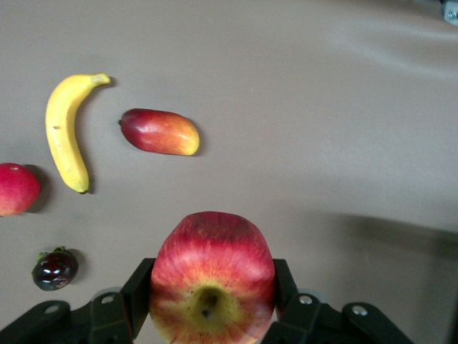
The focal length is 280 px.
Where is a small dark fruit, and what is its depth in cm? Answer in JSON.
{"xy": [55, 268], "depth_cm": 42.5}
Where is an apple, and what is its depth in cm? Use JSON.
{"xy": [213, 251], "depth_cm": 13.0}
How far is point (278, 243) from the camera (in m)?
0.47
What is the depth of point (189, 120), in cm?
45.4
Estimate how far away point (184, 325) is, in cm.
12.9
